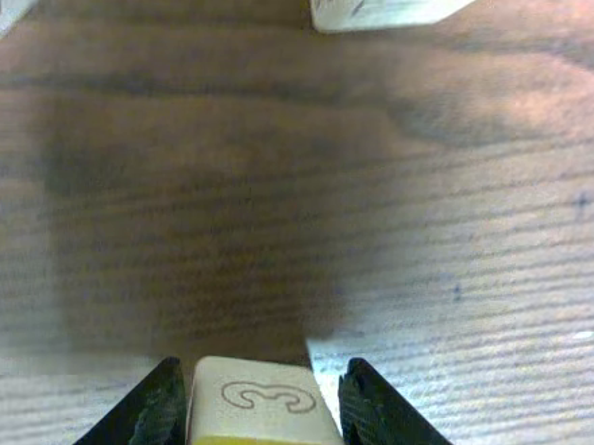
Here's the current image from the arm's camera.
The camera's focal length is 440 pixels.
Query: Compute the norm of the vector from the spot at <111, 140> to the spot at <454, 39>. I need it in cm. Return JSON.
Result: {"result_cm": 8.0}
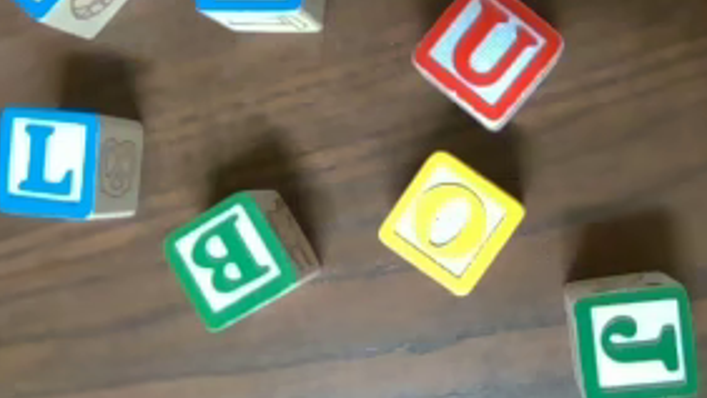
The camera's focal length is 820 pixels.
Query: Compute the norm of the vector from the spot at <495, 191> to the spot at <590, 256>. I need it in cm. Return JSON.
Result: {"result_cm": 4.7}
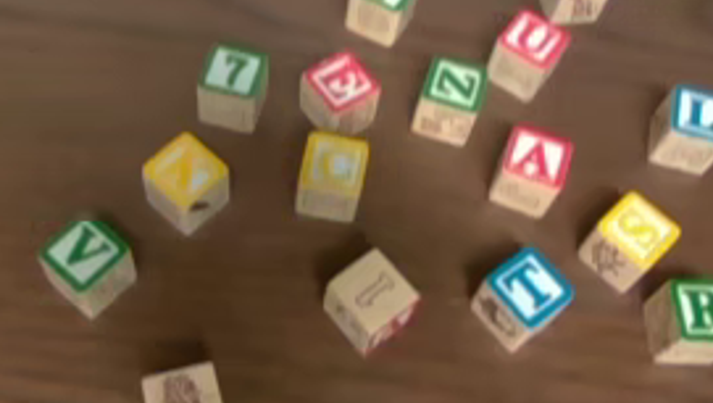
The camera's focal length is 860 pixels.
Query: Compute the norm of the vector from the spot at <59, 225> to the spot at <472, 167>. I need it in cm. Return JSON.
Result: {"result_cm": 21.2}
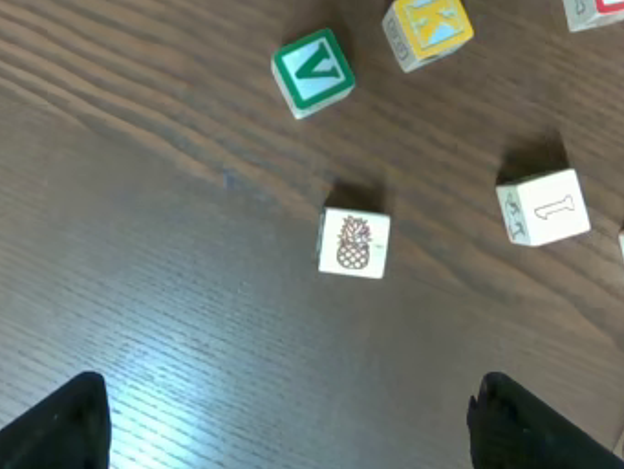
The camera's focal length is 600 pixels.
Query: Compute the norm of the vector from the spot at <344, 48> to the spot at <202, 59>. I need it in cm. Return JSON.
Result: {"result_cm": 7.3}
